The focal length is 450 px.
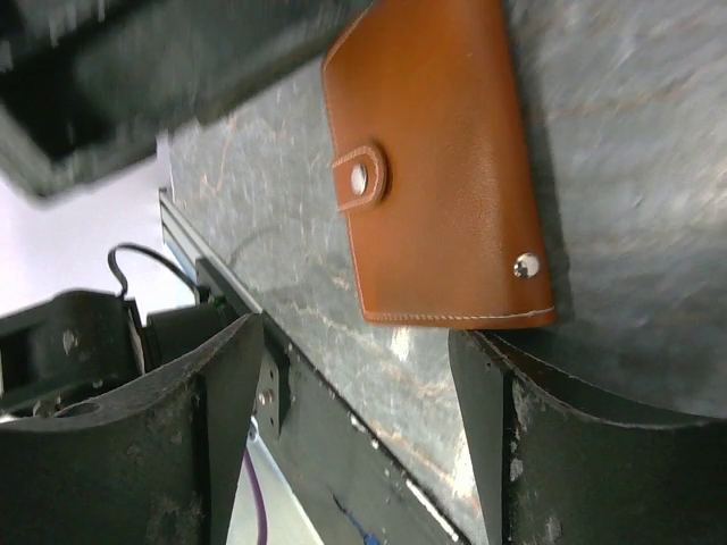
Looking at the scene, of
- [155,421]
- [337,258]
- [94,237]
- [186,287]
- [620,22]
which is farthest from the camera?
[94,237]

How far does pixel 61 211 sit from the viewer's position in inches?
20.85

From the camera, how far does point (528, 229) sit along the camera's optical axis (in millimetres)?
114

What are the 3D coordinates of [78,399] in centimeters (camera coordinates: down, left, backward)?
(7.7, 17.4, -27.1)

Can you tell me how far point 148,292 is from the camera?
613mm

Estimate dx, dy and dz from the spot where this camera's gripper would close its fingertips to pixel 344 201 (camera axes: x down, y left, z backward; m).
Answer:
(-0.045, 0.004, -0.018)

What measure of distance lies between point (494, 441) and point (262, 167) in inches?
8.76

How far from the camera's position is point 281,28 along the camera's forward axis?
0.092 m

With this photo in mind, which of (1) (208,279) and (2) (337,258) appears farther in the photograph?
(1) (208,279)

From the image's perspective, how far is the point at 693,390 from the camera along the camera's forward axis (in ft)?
0.315

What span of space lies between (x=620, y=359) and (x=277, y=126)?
207mm

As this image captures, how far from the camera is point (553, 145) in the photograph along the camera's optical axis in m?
0.114

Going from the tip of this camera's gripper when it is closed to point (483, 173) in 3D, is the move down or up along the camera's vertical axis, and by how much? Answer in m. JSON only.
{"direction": "up", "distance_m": 0.044}

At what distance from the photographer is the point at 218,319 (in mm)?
348

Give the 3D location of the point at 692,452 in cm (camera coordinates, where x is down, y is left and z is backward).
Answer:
(1.9, -3.5, -4.6)

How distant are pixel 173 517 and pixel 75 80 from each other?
8.8cm

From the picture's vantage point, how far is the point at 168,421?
7.8 cm

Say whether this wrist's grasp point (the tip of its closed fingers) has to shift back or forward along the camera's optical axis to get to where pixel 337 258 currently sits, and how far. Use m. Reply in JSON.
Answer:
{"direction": "forward", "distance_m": 0.068}

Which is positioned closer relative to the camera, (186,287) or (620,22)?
(620,22)

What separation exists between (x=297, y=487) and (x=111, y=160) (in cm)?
28.2

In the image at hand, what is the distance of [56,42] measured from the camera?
85 millimetres

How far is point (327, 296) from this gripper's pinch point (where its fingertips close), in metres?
0.086

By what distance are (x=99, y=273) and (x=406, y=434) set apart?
535 millimetres

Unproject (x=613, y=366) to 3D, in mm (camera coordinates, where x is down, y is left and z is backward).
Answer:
(23, -63, -110)

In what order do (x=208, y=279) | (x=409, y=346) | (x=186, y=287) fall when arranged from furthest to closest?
(x=186, y=287) > (x=208, y=279) > (x=409, y=346)

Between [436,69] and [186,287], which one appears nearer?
[436,69]

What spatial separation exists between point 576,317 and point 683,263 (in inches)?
1.14
